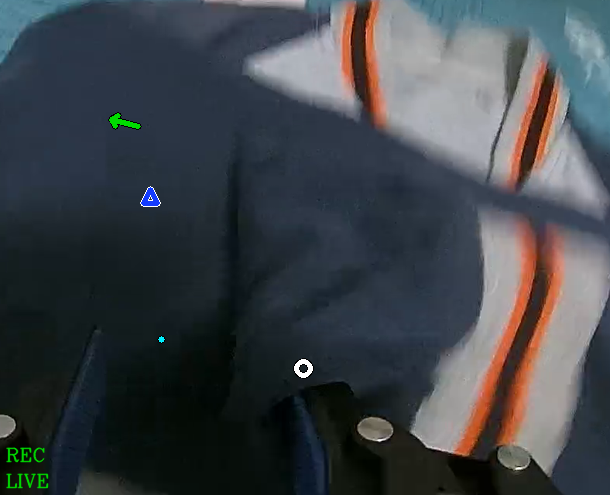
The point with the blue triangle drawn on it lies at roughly 15 centimeters from the camera.
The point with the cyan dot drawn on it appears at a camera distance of 12 centimeters.
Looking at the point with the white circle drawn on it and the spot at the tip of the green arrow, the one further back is the spot at the tip of the green arrow.
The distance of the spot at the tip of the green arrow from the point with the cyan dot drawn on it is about 8 centimeters.
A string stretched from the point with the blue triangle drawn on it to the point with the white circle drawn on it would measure 8 centimeters.
